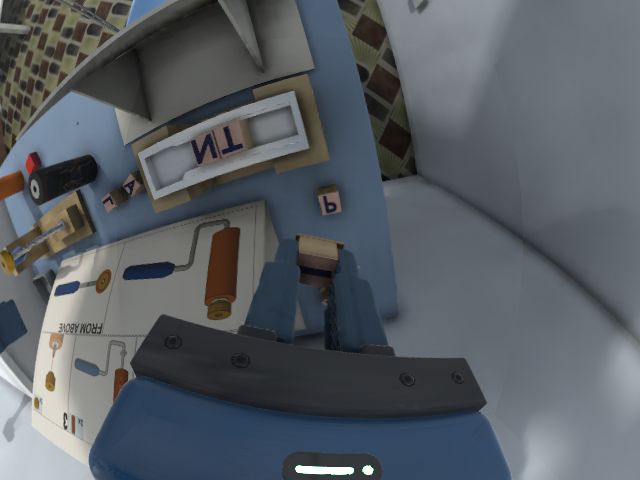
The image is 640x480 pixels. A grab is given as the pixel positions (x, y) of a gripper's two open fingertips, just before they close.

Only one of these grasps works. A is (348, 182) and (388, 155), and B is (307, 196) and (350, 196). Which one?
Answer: B

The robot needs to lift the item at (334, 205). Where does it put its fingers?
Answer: [[309, 200], [348, 193]]

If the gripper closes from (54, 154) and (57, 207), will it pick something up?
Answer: Yes

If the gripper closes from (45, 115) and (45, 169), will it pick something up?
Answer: No

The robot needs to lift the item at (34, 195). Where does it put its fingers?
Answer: [[48, 157], [59, 205]]

